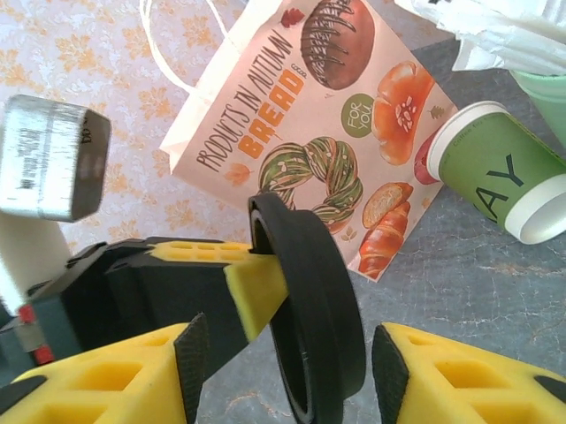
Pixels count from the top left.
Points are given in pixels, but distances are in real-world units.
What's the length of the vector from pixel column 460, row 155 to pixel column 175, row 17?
49.7 cm
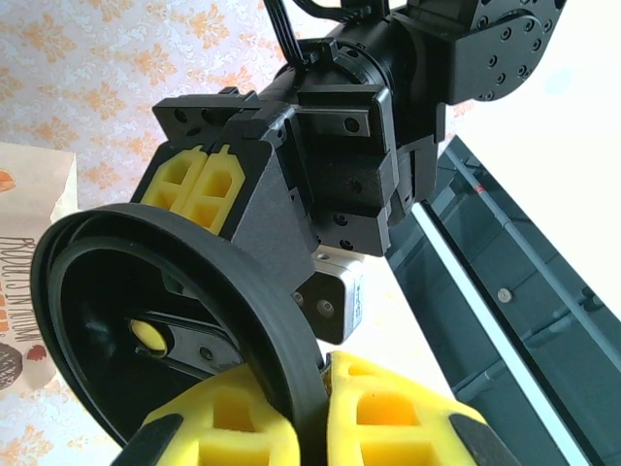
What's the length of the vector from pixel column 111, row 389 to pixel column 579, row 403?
281.6 cm
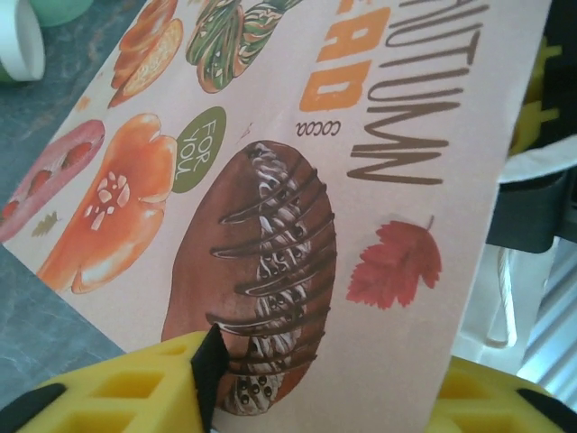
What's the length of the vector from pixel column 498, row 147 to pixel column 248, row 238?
6.3 cm
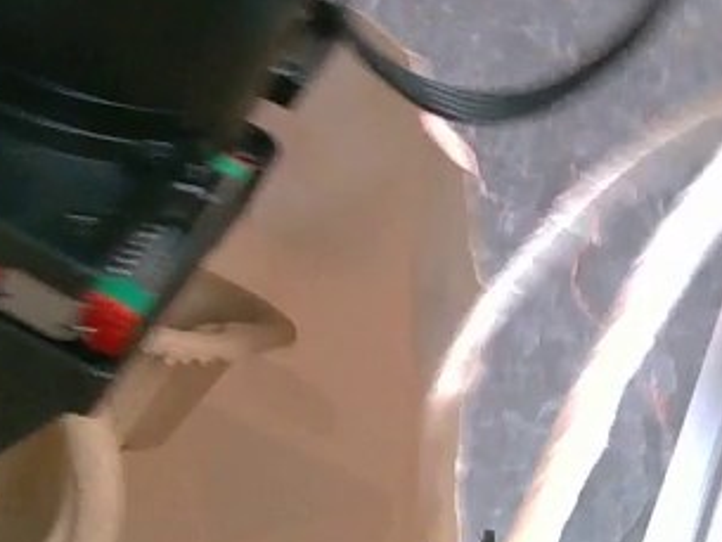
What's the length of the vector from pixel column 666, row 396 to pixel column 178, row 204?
36.7 cm
